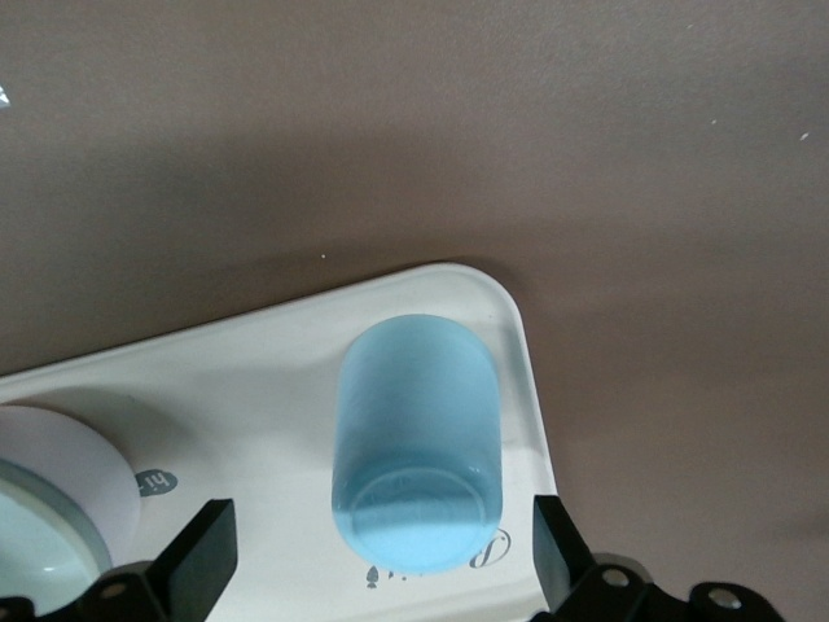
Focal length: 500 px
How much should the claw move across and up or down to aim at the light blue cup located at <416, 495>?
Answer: 0.010 m to the right / 0.013 m up.
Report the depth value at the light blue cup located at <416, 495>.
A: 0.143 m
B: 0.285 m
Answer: A
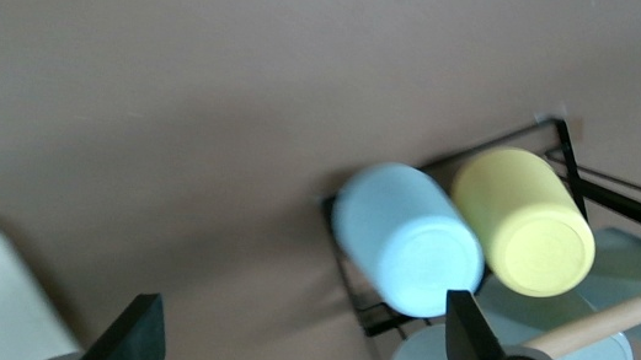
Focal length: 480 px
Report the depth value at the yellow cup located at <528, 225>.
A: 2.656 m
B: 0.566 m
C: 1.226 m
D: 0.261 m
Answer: D
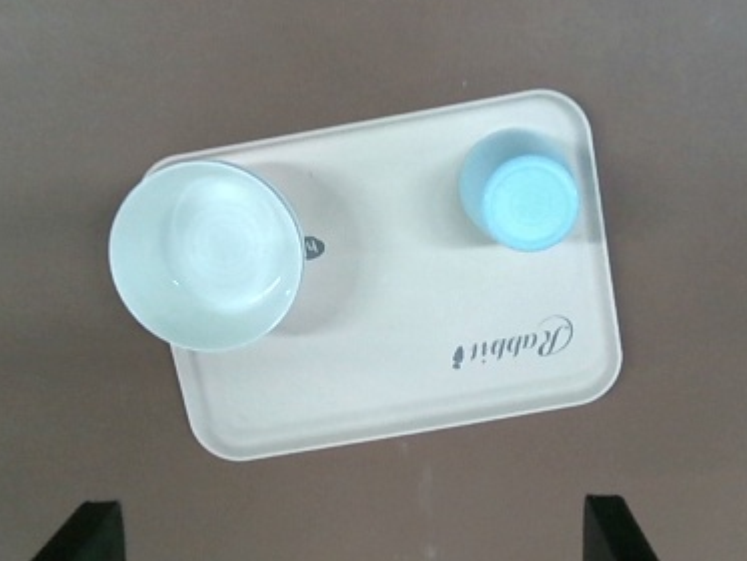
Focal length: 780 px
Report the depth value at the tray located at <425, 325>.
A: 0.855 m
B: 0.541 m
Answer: B
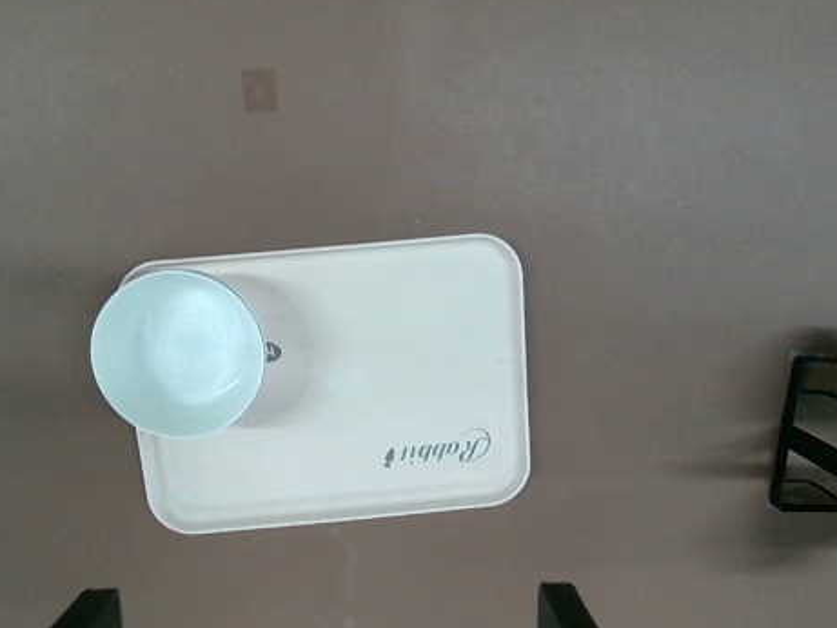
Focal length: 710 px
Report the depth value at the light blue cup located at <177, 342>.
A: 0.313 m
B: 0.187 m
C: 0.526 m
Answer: C
